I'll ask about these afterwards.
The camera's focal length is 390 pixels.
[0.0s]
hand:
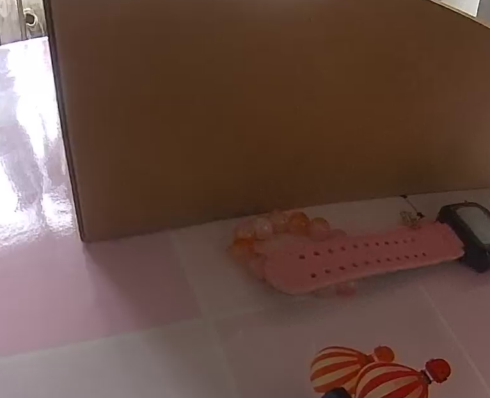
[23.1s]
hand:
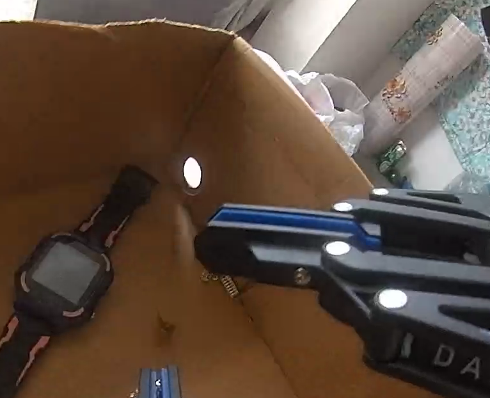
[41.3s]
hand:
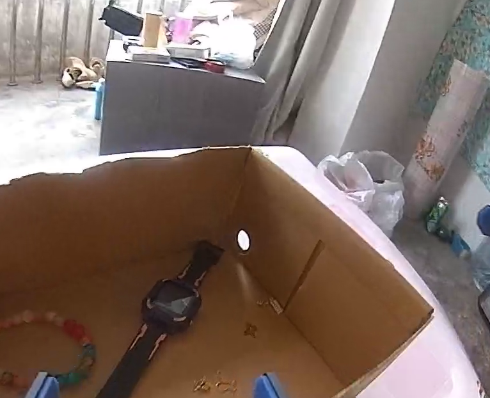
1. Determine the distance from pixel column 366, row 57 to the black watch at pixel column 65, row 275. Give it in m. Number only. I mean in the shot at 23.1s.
1.67
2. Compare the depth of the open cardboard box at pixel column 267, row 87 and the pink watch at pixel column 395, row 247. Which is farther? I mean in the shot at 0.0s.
pink watch
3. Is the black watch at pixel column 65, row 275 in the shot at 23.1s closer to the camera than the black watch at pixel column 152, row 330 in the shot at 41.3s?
Yes
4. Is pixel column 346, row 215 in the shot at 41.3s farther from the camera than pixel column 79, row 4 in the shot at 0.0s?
Yes
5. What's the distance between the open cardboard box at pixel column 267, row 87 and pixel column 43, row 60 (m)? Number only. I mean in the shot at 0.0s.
0.32
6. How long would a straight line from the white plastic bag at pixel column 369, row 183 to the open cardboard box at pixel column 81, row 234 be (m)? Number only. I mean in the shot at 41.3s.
1.39
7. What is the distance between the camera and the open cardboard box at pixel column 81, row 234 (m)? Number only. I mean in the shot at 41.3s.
0.29
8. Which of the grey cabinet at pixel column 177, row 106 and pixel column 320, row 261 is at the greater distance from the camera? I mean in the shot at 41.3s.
grey cabinet at pixel column 177, row 106
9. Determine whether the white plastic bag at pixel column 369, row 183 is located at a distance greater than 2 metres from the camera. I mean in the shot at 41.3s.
No
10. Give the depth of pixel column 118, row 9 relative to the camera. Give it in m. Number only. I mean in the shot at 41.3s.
1.73
